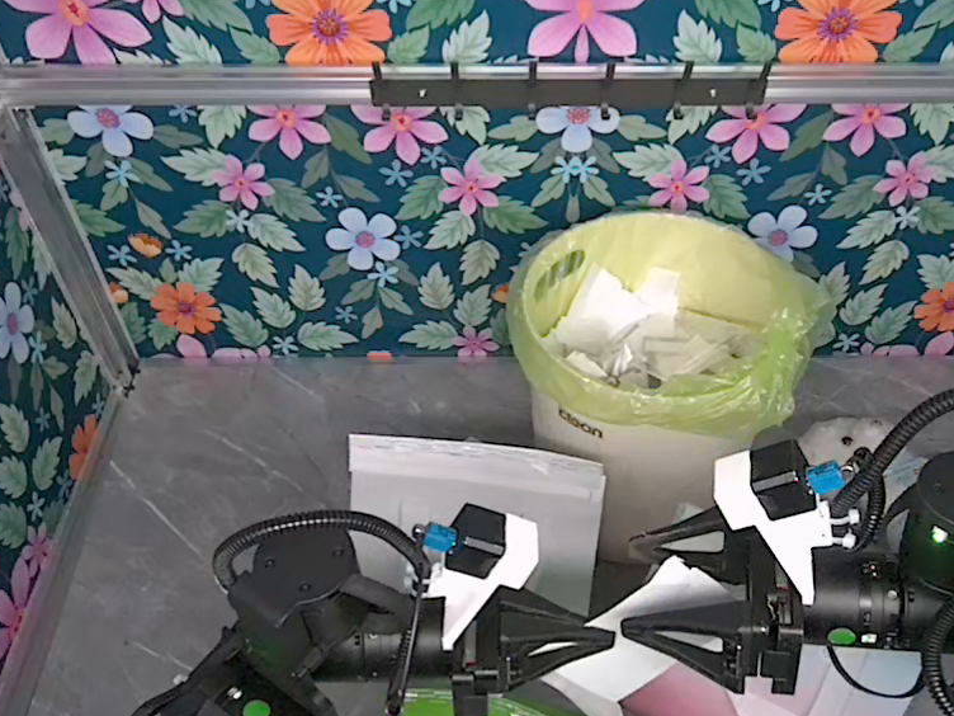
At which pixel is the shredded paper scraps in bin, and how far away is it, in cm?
(643, 333), 101.8 cm
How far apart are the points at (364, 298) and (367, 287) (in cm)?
2.4
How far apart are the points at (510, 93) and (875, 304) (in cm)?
56.4
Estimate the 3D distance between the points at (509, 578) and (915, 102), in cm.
76.8
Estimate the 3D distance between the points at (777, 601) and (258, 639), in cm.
29.7
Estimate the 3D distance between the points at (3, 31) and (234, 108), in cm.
22.4
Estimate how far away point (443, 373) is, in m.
1.233
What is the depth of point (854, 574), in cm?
52.7
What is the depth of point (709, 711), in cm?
81.7
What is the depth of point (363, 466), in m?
0.832
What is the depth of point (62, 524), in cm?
112.9
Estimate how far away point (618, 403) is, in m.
0.800
